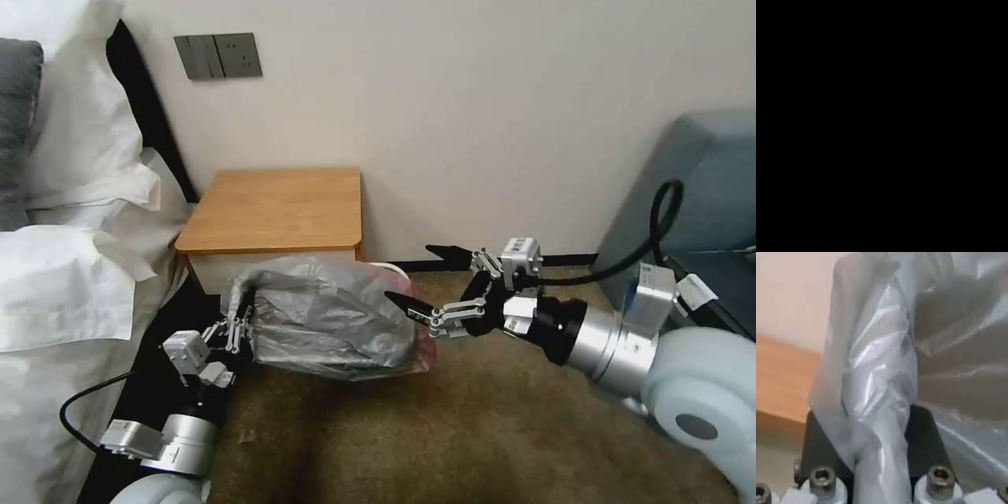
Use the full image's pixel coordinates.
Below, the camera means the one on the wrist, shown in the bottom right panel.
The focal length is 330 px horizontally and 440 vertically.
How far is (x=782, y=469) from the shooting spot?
31.7 cm

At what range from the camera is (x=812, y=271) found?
0.617 metres

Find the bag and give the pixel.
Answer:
(995,328)

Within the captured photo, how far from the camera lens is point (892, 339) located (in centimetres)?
12.0

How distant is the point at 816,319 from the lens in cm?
63.7

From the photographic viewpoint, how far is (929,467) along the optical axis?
0.358 feet

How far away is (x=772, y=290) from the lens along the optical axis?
1.958ft
